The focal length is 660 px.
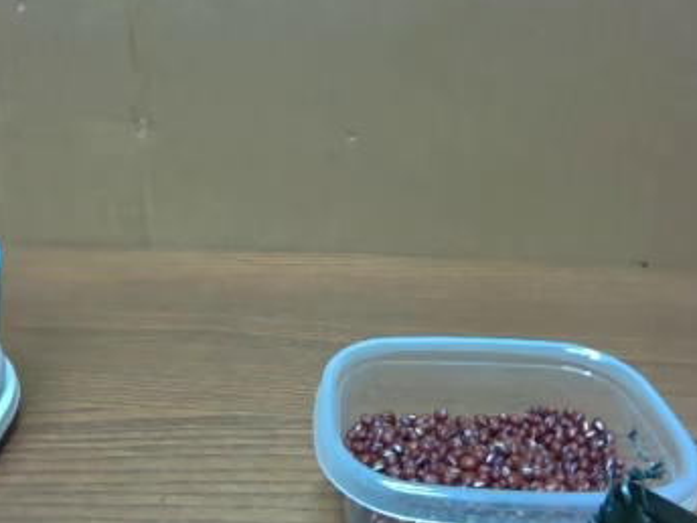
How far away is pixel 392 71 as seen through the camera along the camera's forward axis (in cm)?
56.9

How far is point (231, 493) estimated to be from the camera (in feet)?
1.127

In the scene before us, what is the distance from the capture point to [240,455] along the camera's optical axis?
0.370 m

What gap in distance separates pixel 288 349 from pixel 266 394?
56 mm

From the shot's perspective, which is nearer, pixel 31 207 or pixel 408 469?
pixel 408 469

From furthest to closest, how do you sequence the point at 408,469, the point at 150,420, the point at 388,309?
the point at 388,309
the point at 150,420
the point at 408,469

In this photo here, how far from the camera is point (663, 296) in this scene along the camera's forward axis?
579mm

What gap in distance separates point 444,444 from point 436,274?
0.293 m

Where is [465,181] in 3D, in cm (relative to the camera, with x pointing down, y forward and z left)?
(-7.2, 60.8, -10.3)

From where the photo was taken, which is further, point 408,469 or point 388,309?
point 388,309

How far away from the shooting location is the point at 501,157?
598 mm

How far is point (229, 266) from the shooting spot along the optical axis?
0.597 meters

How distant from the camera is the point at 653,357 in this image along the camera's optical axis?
1.609ft

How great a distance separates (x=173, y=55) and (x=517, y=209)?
0.337m

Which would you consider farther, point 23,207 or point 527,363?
point 23,207

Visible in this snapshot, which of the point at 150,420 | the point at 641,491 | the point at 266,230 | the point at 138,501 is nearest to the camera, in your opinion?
the point at 641,491

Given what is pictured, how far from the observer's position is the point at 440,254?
63.7 cm

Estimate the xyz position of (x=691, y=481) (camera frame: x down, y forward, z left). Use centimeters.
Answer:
(8.6, 26.8, -13.3)

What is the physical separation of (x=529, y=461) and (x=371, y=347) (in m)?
0.092

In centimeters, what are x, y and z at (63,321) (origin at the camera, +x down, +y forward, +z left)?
(4.7, 49.5, 22.3)

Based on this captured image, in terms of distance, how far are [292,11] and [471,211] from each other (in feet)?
0.780

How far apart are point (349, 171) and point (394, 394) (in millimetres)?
295

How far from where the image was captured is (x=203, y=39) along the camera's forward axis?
1.827 feet
